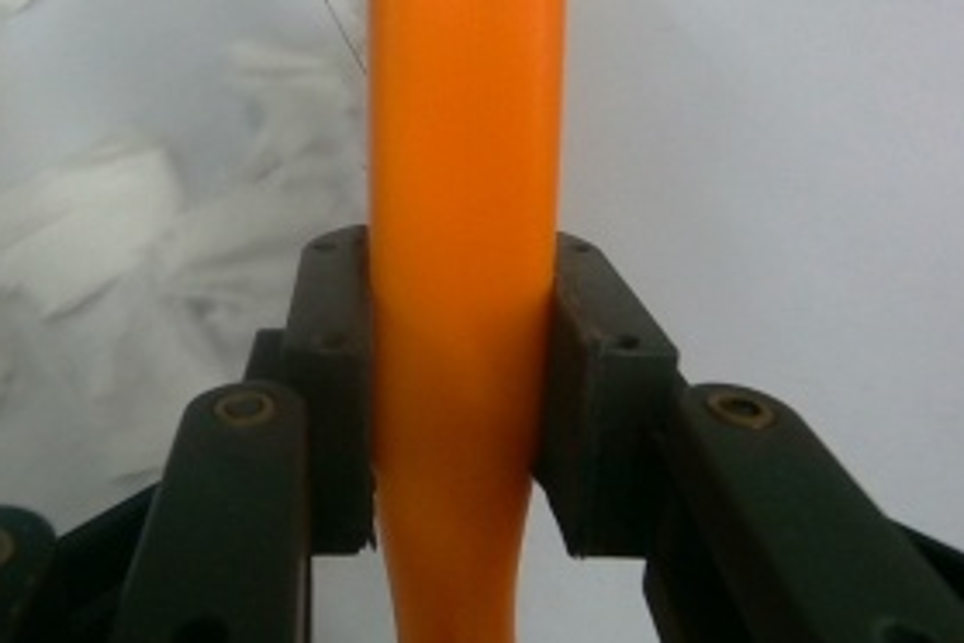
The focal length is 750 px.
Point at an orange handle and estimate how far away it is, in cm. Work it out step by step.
Position in the image: (461, 95)
Edge pixels: (367, 248), (554, 248)
Size in pixels = 554 - 367 = 187 px
Actual size ≈ 2.2 cm
Depth = focal length × actual size / size in pixels = 750 × 2.2 / 187 = 8.8 cm
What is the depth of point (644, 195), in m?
0.21
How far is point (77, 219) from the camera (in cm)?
19.8
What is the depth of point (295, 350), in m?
0.08
